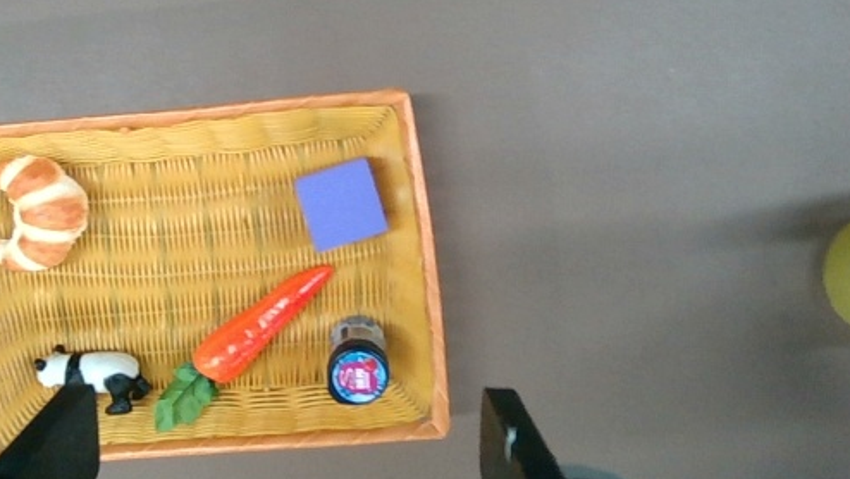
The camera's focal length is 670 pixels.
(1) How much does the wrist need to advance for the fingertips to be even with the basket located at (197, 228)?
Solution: ~43.2 centimeters
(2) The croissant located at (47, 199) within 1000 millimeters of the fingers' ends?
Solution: yes
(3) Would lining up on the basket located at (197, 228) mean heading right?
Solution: no
